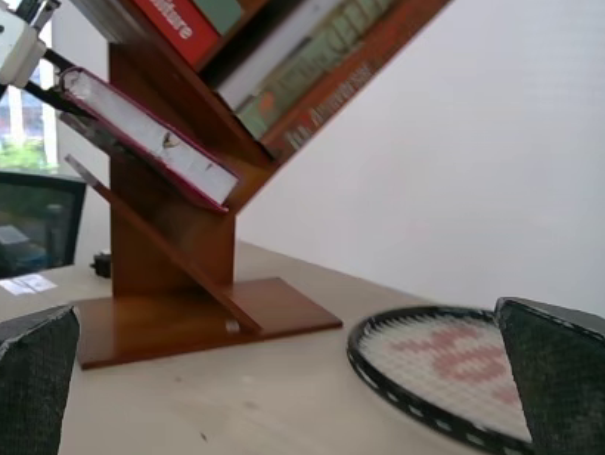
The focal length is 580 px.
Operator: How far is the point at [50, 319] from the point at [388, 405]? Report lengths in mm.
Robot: 447
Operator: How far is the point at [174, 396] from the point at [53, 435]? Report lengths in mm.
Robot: 424
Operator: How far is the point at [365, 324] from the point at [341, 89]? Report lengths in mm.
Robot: 244
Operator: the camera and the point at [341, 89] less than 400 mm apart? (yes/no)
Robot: no
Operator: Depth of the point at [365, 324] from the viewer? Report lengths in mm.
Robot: 626
